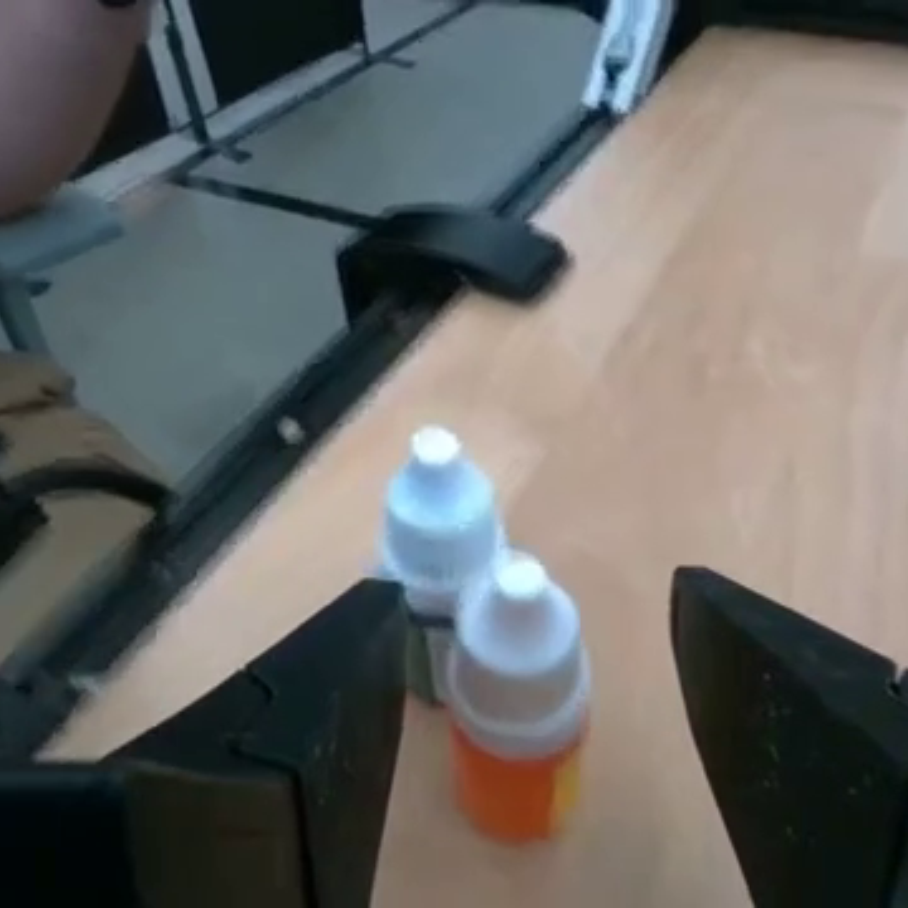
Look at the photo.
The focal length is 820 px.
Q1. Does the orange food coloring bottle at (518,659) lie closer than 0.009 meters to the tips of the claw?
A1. No.

